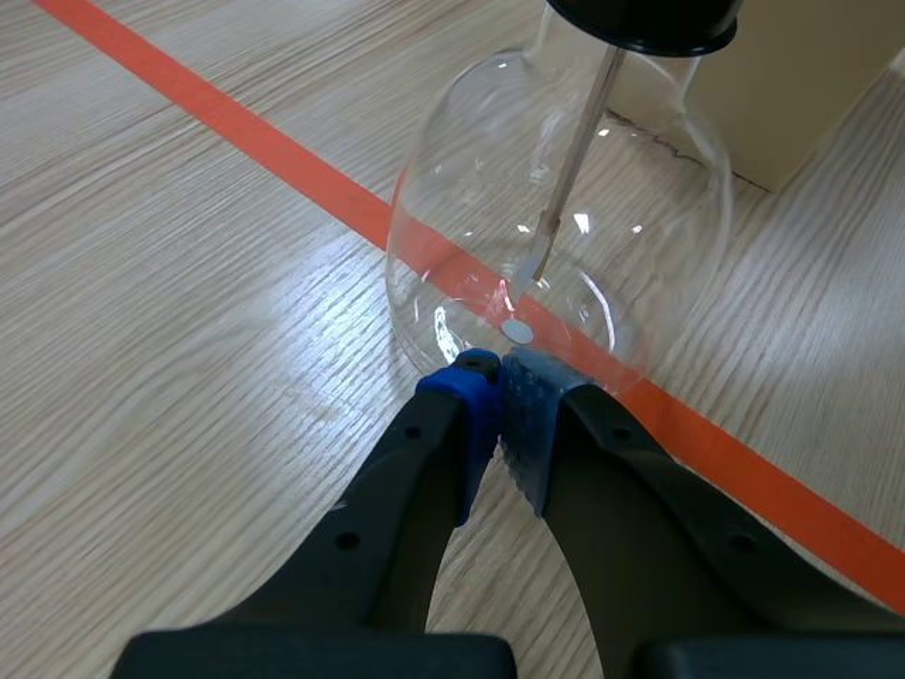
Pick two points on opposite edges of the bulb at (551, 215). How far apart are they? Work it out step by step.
Real size ≈ 13.4 cm
Endpoints: (409, 158), (707, 279)
Size in the image = √((707 − 409)² + (279 − 158)²) = 322 px
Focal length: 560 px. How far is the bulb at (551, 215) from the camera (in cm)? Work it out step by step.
Depth = focal length × real size / size in the image = 560 × 13.4 / 322 = 23.3 cm
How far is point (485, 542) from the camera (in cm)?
16.3
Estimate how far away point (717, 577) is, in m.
0.062
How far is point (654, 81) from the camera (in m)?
0.106
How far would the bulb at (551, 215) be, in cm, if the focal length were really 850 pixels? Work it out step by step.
Depth = focal length × real size / size in the image = 850 × 13.4 / 322 = 35.4 cm
